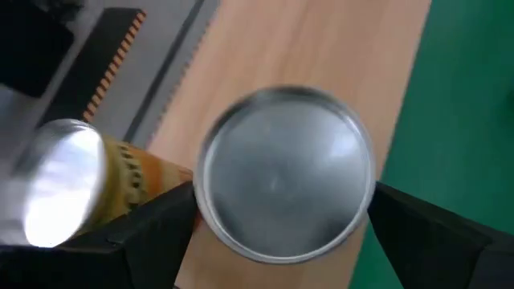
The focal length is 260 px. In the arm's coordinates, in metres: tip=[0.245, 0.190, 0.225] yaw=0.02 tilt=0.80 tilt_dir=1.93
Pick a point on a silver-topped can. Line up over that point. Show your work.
Silver-topped can: at (286, 173)
Going straight down, the gripper lands at: (283, 192)
Gap right in the picture ≈ 0.005 m
Gap up in the picture ≈ 0.003 m
Picture right, in the arm's axes = (cos(yaw), sin(yaw)) = (cos(0.02), sin(0.02)) = (1.000, 0.020)
Picture up, in the arm's axes = (-sin(yaw), cos(yaw)) = (-0.020, 1.000)
Move = gap right × picture right + gap up × picture up = 0.005 × (1.000, 0.020) + 0.003 × (-0.020, 1.000) = (0.005, 0.003) m
New position = tip + move = (0.245, 0.190) + (0.005, 0.003) = (0.250, 0.193) m
Length of the move = √(0.005² + 0.003²) = 0.006 m
Lined up before moving (within 0.02 m)? 0.006 < 0.02, so yes
